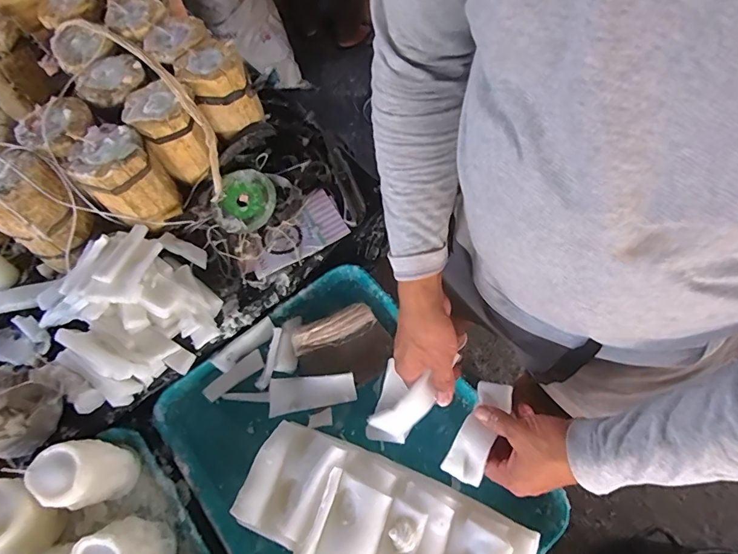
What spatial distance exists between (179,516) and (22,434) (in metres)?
0.196

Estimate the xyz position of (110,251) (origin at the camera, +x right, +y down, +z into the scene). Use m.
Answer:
(-0.340, -0.033, 0.589)

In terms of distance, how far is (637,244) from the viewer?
0.785 ft

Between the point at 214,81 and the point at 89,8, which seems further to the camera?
the point at 89,8

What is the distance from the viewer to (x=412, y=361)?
46.2 cm

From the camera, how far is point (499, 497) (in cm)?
51.7

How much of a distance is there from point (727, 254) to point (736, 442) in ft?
0.570

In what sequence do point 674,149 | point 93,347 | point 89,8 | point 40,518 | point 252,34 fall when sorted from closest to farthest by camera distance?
point 674,149, point 40,518, point 93,347, point 89,8, point 252,34

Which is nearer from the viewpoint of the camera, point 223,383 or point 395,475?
point 395,475

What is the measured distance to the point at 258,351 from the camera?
608 millimetres

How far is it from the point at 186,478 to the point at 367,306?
1.022 ft

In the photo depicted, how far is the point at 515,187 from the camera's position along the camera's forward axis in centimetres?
28.3

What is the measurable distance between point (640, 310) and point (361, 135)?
1476 mm

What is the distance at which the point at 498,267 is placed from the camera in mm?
352

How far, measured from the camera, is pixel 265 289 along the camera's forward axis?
0.607 metres

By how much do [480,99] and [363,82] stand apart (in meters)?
1.542

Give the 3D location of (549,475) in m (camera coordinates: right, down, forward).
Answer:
(0.165, 0.181, 0.391)

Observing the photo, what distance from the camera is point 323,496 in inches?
19.06

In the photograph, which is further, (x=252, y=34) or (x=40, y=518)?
(x=252, y=34)

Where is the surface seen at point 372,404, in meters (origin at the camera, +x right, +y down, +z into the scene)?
(0.006, 0.169, 0.573)

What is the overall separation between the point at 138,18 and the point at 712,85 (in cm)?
75.0

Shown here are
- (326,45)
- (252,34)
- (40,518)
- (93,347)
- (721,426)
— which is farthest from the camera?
(326,45)

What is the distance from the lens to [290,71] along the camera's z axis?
5.643 feet
